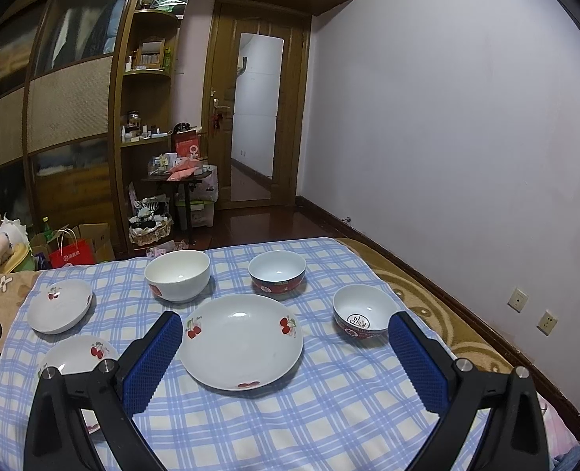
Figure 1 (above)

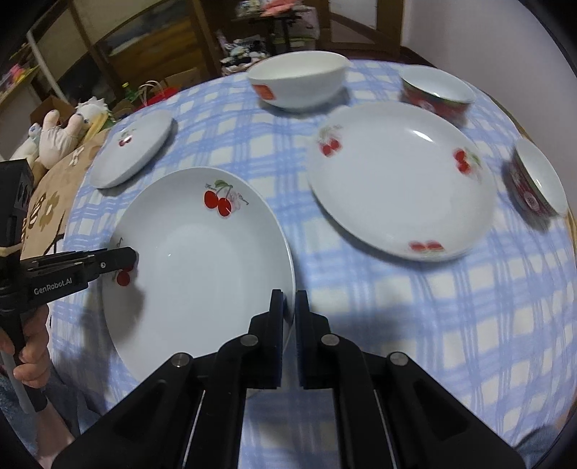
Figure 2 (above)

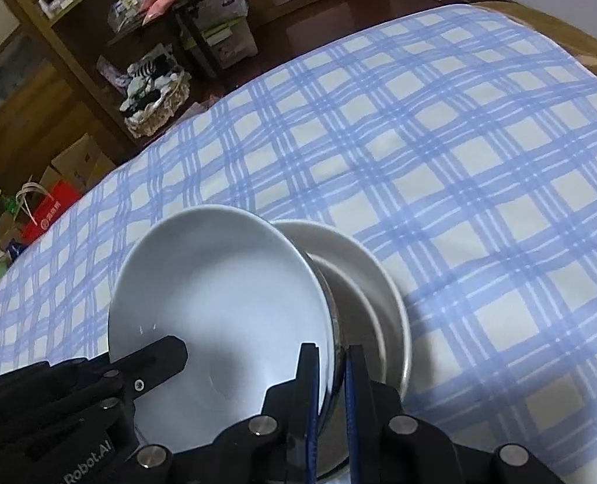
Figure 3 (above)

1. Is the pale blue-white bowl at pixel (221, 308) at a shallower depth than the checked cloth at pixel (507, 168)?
Yes.
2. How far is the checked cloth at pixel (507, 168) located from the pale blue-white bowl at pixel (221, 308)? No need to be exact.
21 centimeters.
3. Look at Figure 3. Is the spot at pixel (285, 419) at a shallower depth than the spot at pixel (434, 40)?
Yes.
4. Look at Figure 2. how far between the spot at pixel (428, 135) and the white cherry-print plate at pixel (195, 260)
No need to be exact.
27 centimeters.
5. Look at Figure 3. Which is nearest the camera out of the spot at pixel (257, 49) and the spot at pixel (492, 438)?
The spot at pixel (492, 438).
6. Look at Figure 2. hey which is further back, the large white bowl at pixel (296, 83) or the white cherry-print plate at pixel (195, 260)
The large white bowl.
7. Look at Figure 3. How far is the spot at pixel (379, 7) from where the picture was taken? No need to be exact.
147 centimeters.
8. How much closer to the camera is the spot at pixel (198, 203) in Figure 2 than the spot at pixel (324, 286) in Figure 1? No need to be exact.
32 centimeters.
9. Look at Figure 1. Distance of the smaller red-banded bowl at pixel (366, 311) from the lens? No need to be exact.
42 centimeters.
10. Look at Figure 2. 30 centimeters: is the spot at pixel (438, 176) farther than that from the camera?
No.
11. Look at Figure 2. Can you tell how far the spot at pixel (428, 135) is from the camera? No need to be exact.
19 centimeters.
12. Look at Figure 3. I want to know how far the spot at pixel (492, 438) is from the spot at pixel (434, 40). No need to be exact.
38 centimeters.
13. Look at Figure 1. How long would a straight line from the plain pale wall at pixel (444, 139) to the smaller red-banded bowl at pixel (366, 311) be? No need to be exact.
107 centimeters.
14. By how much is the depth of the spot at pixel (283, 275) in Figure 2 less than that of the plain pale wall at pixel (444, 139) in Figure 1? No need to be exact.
86 centimeters.
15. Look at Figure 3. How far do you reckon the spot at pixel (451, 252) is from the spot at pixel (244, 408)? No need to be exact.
15 centimeters.
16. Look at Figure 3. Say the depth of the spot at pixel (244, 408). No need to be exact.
16 centimeters.
